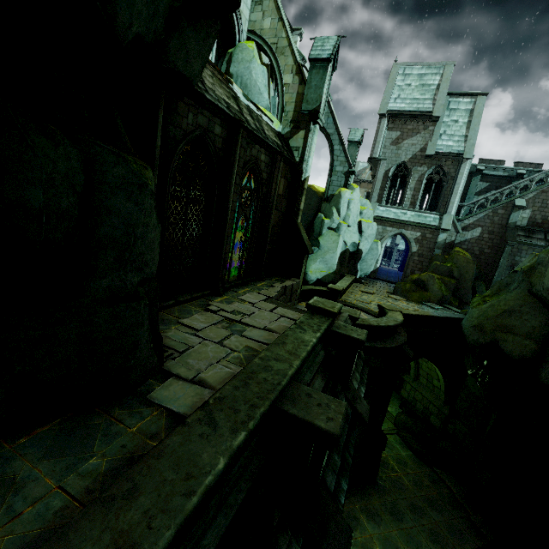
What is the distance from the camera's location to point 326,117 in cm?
2408

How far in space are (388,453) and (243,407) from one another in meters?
17.2

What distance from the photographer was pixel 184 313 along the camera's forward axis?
7734 millimetres

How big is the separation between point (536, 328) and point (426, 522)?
10222 millimetres

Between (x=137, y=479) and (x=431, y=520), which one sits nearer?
(x=137, y=479)

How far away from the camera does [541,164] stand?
2808 cm

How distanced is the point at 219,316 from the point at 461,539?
15.2m

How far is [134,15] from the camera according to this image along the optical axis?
2738mm

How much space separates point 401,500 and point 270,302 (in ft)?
40.8

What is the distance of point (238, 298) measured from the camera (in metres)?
9.83

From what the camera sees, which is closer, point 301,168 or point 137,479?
point 137,479

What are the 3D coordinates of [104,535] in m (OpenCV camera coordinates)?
(-1.24, 1.90, 1.99)

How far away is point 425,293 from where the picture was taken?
21.7 m

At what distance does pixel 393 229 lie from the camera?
27.5 m

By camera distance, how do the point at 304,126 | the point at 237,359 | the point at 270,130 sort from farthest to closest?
1. the point at 304,126
2. the point at 270,130
3. the point at 237,359

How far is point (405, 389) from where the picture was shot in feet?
69.3

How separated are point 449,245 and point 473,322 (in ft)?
47.6

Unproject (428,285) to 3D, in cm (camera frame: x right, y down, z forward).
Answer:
(1226, 85, 2186)

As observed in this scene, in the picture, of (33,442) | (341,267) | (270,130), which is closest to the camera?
(33,442)

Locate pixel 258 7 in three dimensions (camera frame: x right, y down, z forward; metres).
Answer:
(-0.79, -13.29, 13.65)

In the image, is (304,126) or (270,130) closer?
(270,130)

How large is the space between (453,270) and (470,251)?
541 cm

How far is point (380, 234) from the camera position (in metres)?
28.0
